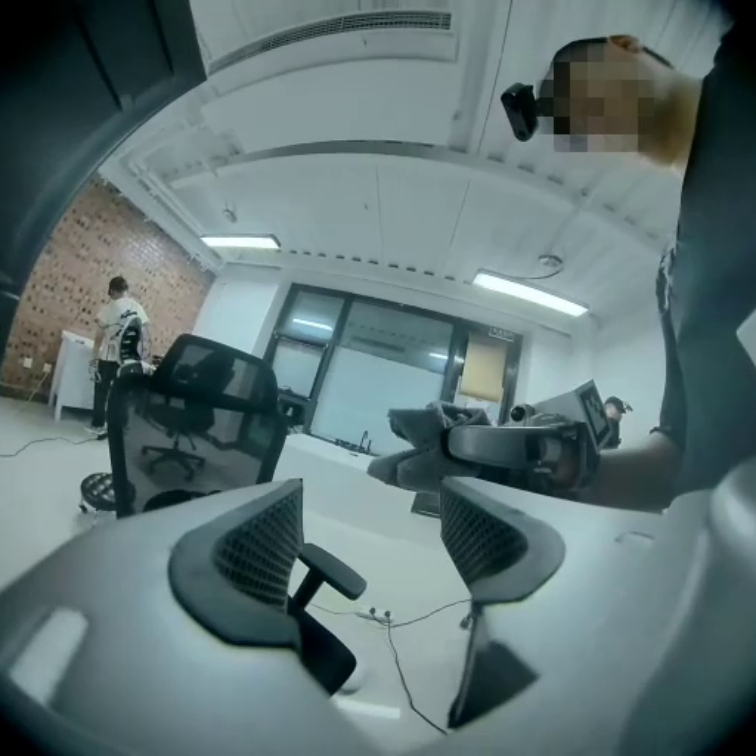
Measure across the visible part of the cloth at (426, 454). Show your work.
True span: about 6.8 cm
Edges: (419, 490), (437, 402)
Apparent span = sqrt((437 - 419)^2 + (490 - 402)^2) = 90 px
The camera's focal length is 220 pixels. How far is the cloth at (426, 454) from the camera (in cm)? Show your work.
Distance from the camera = focal length * true span / apparent span = 220 * 6.8 / 90 = 16.6 cm
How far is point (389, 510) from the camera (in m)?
1.902
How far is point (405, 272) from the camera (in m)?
2.851
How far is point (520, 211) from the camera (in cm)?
143.8
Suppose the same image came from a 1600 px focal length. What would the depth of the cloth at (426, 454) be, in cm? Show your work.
Distance from the camera = focal length * true span / apparent span = 1600 * 6.8 / 90 = 120.9 cm
